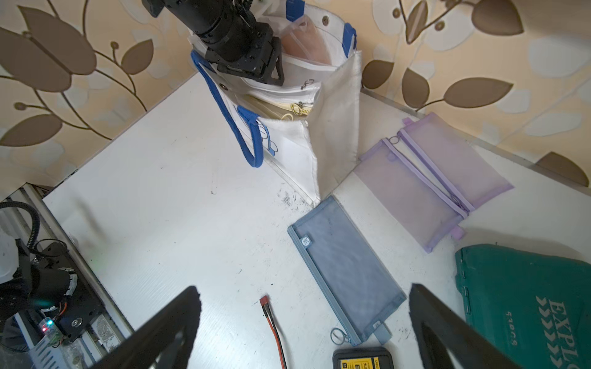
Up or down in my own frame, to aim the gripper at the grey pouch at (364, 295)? down
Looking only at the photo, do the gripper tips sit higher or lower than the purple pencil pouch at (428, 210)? lower
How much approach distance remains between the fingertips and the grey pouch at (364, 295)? 19 cm
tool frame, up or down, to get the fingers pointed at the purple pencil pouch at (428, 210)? down
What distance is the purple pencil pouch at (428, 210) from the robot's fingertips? 42 cm
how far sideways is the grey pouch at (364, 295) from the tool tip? right 11 cm
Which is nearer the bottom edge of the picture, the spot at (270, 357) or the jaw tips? the spot at (270, 357)
